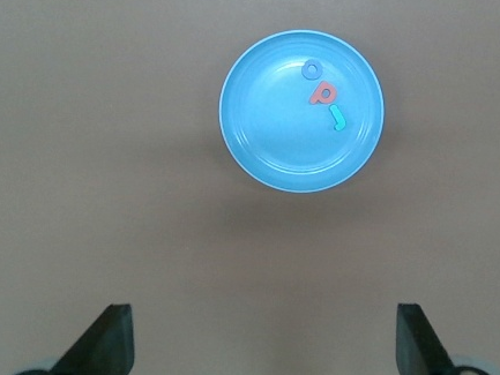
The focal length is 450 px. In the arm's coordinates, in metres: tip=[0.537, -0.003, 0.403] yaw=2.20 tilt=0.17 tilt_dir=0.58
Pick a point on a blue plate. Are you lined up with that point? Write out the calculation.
Blue plate: pixel (303, 98)
Where the gripper would land: (288, 113)
Error right in the image ≈ 0.019 m
Error up in the image ≈ 0.017 m
Image right, in the arm's axes = (cos(yaw), sin(yaw)) = (cos(2.20), sin(2.20)) = (-0.589, 0.808)
Image up, in the arm's axes = (-sin(yaw), cos(yaw)) = (-0.808, -0.589)
Move = error right × image right + error up × image up = 0.019 × (-0.589, 0.808) + 0.017 × (-0.808, -0.589) = (-0.025, 0.005) m
Target = tip + move = (0.537, -0.003) + (-0.025, 0.005) = (0.512, 0.002) m
Length of the move = √((-0.025)² + 0.005²) = 0.025 m
Lined up (within 0.02 m)? 0.025 ≥ 0.02, so no
